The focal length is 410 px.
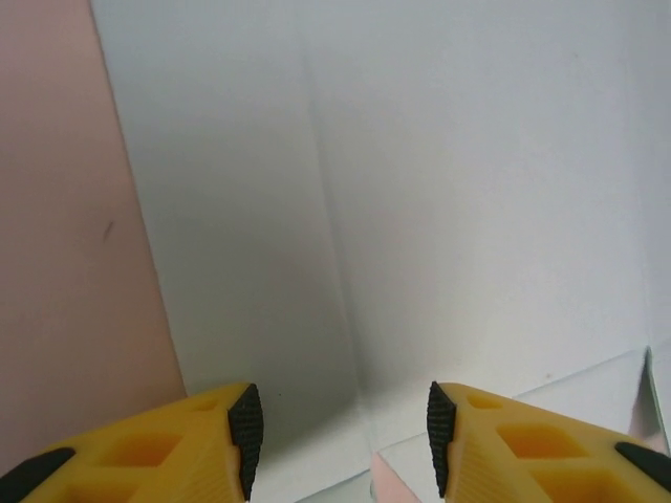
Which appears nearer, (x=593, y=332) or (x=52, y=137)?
(x=52, y=137)

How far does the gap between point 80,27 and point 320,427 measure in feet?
0.325

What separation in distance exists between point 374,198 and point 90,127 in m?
0.064

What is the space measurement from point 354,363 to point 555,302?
0.234 feet

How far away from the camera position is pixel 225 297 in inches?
3.55

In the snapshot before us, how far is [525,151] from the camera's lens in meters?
0.123

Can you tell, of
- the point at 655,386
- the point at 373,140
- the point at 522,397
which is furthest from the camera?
the point at 655,386

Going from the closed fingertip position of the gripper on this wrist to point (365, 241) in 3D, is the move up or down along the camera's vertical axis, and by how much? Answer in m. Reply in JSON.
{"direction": "up", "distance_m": 0.037}

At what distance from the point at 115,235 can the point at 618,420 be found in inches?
6.67

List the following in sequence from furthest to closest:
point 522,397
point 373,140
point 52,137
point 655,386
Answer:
point 655,386, point 522,397, point 373,140, point 52,137

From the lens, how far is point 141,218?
0.084 metres

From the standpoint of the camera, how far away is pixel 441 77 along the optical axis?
0.110 meters

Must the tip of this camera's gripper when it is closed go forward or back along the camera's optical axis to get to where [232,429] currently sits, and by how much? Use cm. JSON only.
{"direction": "back", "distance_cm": 1.8}

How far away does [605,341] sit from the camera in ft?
0.459

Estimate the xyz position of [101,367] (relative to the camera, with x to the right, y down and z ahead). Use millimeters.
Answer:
(-47, 23, 82)

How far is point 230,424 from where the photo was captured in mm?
75

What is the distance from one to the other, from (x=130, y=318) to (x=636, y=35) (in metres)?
0.178

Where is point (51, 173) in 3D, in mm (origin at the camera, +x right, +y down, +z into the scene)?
(-54, -15, 78)

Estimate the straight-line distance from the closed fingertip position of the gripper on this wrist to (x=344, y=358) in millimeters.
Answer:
11

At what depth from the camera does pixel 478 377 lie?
11.9 cm

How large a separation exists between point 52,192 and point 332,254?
2.31 inches

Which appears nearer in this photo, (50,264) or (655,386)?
(50,264)

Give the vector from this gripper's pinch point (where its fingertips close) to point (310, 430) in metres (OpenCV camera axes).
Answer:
(-0.008, 0.008, 0.005)

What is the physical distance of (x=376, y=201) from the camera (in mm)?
104

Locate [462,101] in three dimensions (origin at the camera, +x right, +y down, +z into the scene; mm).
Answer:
(35, -41, 113)

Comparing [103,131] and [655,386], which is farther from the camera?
[655,386]

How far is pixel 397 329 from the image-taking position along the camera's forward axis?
10.8 cm
